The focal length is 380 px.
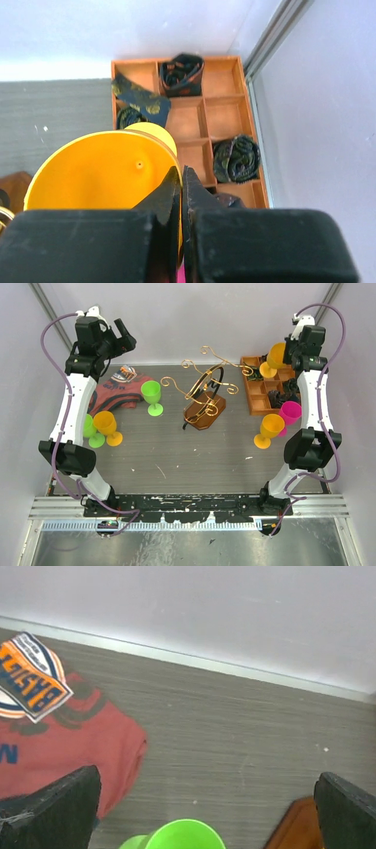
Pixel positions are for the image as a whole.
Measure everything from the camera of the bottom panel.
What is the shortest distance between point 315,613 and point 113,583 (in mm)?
271

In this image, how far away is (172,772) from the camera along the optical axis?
1.755ft

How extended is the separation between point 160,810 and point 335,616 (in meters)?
0.359

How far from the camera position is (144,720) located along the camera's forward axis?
0.549 m

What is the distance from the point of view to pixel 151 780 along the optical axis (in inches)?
20.52

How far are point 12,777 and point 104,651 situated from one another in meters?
0.219

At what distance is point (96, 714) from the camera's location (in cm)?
50.4

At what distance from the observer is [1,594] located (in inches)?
19.95

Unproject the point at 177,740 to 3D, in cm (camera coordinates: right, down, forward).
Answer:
(-1.4, 4.8, 55.6)

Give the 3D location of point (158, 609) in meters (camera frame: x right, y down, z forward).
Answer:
(-0.039, -0.131, 0.526)

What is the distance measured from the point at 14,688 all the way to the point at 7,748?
0.255 feet

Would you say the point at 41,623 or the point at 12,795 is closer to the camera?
the point at 12,795

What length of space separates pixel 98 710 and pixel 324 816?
1.348ft

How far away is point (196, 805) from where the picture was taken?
0.530 meters

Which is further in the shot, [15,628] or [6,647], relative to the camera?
[15,628]

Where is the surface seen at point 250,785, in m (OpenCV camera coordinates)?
(0.096, 0.118, 0.570)

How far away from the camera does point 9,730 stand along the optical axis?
18.51 inches

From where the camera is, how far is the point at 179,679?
592 mm

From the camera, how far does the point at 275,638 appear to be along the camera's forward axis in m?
0.581

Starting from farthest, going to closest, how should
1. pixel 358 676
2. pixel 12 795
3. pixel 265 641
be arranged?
pixel 358 676 > pixel 265 641 > pixel 12 795

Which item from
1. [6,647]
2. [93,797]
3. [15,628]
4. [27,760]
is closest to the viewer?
[93,797]

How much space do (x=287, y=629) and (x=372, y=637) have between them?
13.4cm

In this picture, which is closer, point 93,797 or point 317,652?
point 93,797
